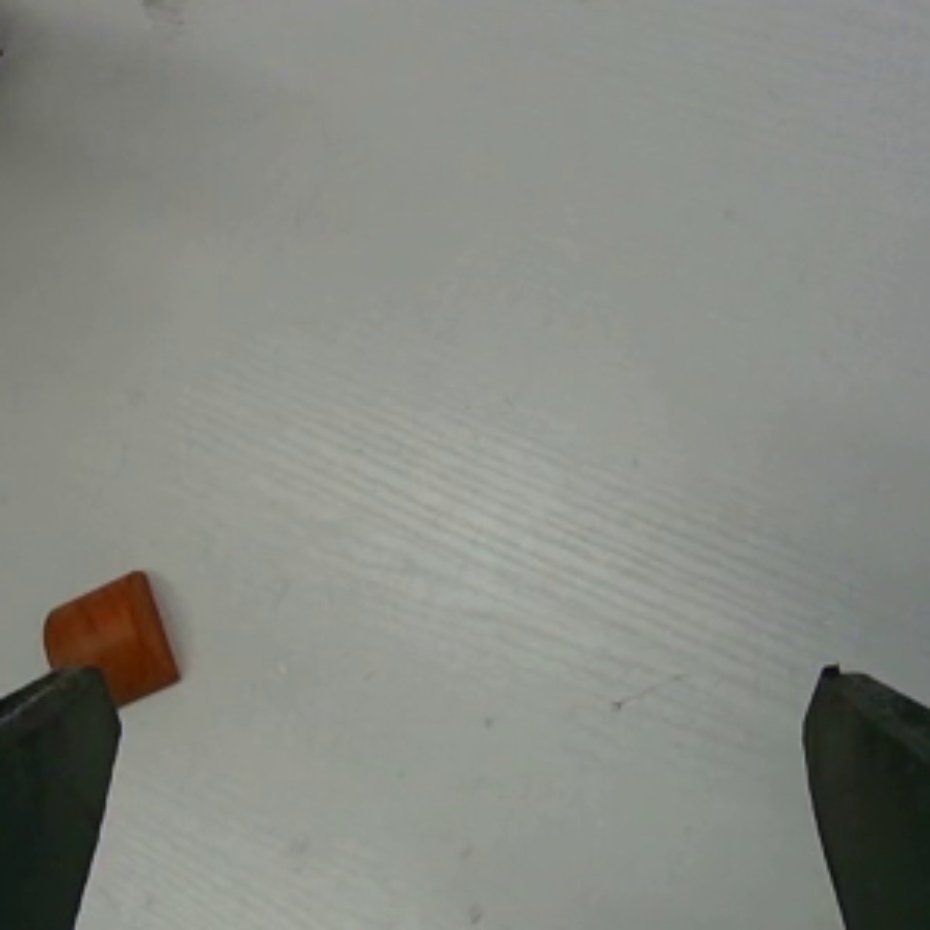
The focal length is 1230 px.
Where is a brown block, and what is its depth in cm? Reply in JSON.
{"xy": [110, 625], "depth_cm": 35.2}
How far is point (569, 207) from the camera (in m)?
0.359
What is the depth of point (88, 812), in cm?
14.1
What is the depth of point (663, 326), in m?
0.346
